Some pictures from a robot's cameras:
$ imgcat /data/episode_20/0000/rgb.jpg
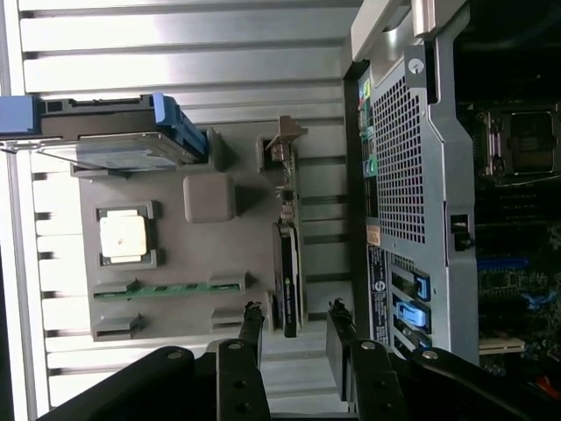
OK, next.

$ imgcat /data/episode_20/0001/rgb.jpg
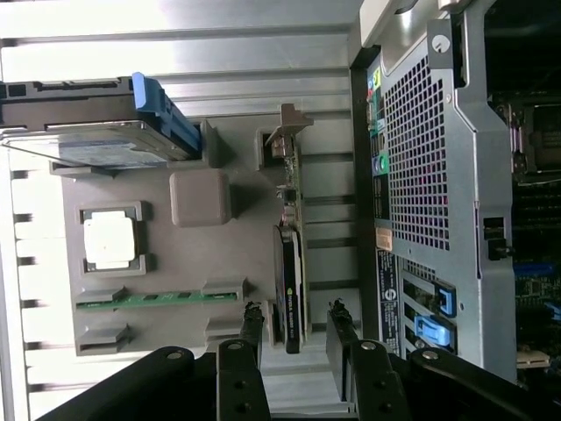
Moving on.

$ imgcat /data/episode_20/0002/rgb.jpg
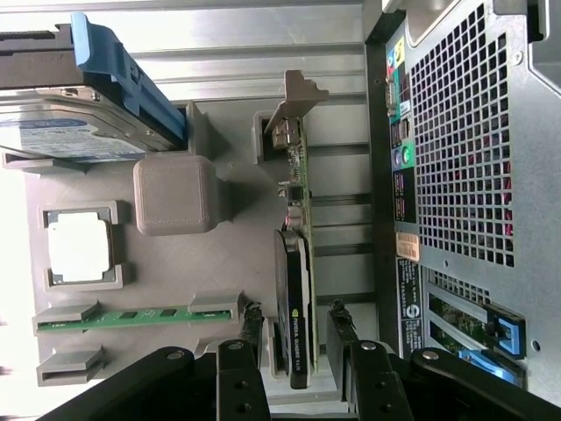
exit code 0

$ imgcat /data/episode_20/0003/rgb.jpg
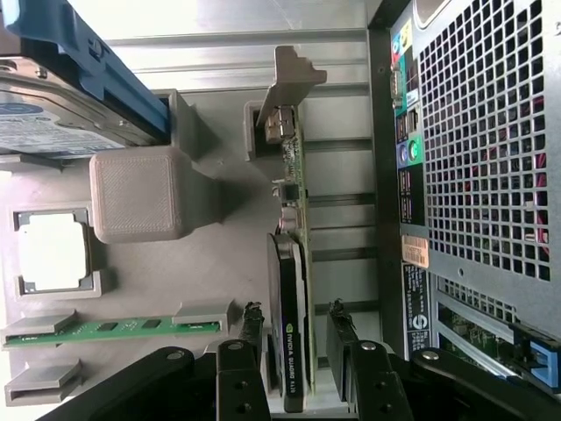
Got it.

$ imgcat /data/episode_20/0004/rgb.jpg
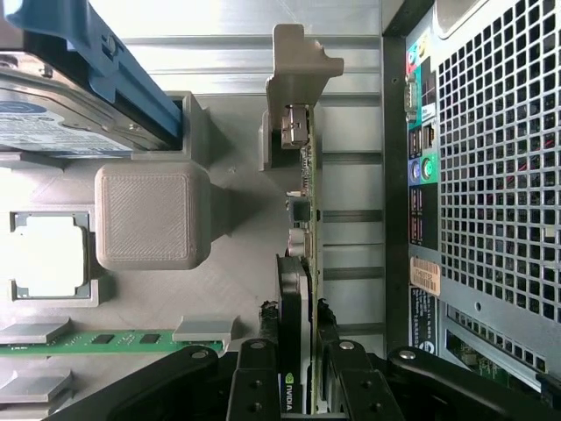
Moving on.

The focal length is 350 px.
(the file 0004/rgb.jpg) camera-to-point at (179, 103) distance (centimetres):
19.4
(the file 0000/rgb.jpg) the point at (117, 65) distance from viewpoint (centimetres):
34.1
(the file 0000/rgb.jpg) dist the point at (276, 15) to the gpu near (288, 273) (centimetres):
25.6
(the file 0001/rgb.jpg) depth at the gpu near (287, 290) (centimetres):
24.2
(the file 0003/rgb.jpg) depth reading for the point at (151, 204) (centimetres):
10.3
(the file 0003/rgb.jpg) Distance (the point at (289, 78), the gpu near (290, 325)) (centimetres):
11.4
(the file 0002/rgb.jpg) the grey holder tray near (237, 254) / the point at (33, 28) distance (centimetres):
23.5
